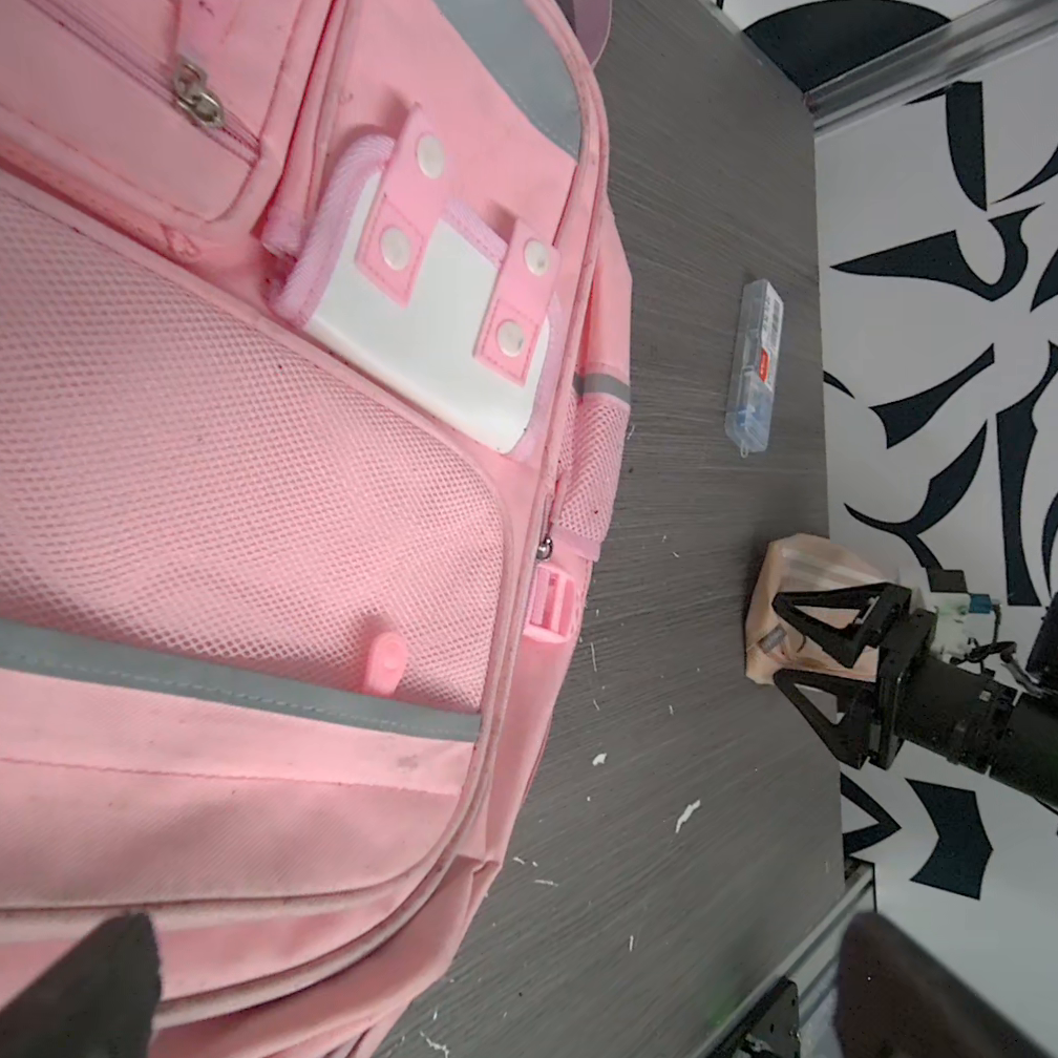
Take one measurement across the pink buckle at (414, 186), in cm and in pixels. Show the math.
True size ≈ 5.4 cm
Edge pixels: (378, 286), (434, 132)
Size in pixels = √((434 - 378)² + (286 - 132)²) = 164 px
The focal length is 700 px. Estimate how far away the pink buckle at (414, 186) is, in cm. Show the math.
Distance = focal length · true size / size in pixels = 700 · 5.4 / 164 = 23.0 cm
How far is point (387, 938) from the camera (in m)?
0.233
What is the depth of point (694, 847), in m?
0.491
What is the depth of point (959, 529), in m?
0.663
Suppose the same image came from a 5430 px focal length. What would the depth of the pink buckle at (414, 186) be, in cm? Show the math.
Distance = focal length · true size / size in pixels = 5430 · 5.4 / 164 = 178.8 cm
